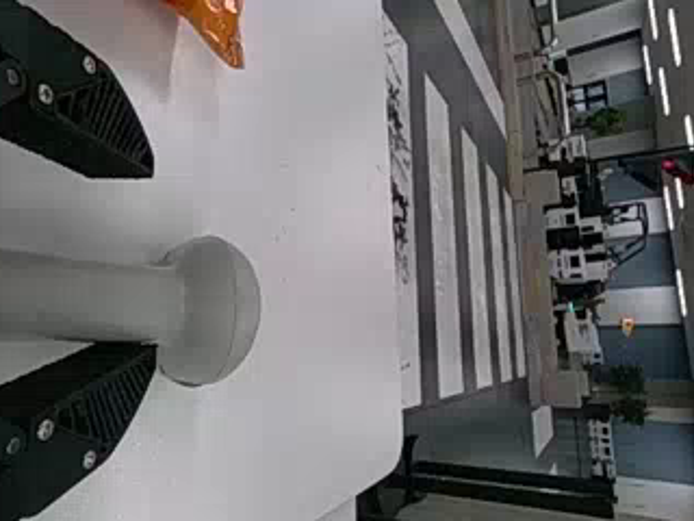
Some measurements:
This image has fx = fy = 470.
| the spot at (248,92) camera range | 33.6 centimeters |
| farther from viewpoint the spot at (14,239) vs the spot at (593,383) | the spot at (593,383) |
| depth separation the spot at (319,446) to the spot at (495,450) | 377.6 centimeters |
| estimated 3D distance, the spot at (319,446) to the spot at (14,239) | 26.8 centimeters |
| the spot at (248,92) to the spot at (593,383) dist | 1504.7 centimeters |
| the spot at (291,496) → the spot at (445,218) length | 328.0 centimeters |
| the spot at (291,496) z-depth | 33.6 centimeters |
